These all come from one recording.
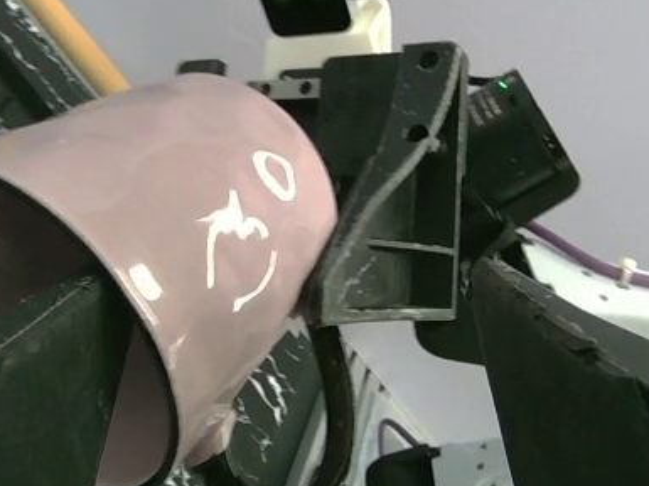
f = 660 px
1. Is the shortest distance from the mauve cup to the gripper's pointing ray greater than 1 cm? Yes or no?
yes
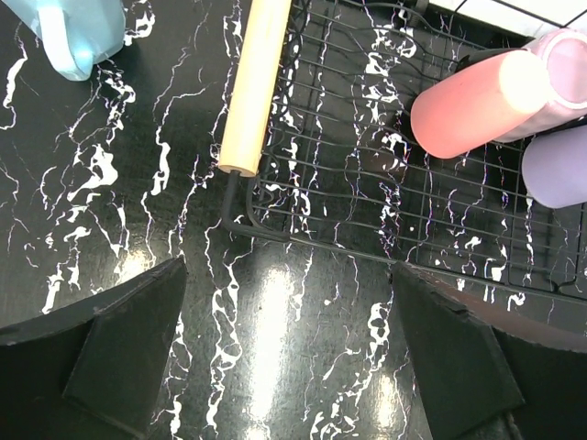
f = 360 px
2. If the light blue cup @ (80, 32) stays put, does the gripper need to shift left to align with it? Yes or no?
yes
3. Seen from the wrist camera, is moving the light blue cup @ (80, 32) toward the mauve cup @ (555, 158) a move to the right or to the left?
right
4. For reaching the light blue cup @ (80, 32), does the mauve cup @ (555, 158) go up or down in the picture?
up
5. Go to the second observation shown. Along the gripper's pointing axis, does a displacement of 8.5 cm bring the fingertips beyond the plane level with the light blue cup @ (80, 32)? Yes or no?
no
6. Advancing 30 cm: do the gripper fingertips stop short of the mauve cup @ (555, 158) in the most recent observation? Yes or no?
no
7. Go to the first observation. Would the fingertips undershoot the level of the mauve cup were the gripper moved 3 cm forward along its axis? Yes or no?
no
